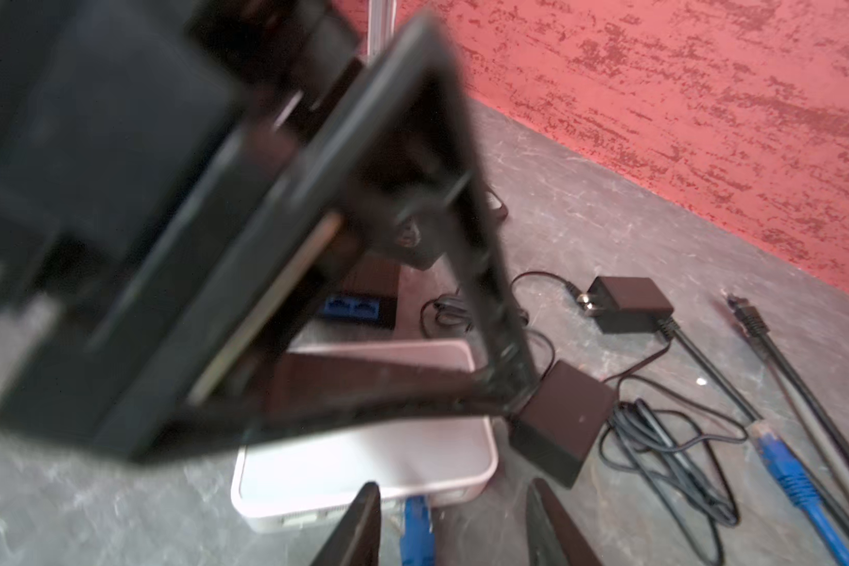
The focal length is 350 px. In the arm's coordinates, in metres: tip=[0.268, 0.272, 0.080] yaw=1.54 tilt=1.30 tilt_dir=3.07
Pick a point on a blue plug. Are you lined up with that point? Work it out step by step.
Blue plug: at (419, 537)
Where the gripper would land if lowered straight down: (423, 553)
Offset right in the picture ≈ -0.002 m
Offset up in the picture ≈ 0.005 m
Picture right, in the arm's axes = (cos(yaw), sin(yaw)) = (cos(1.54), sin(1.54)) = (0.031, 1.000)
Picture up, in the arm's axes = (-sin(yaw), cos(yaw)) = (-1.000, 0.031)
Move = offset right * picture right + offset up * picture up = -0.002 * (0.031, 1.000) + 0.005 * (-1.000, 0.031) = (-0.005, -0.002) m
New position = tip + move = (0.268, 0.272) + (-0.005, -0.002) = (0.263, 0.270) m
Length of the move = sqrt((-0.005)^2 + (-0.002)^2) = 0.005 m
Lined up (within 0.02 m)? 0.005 < 0.02, so yes
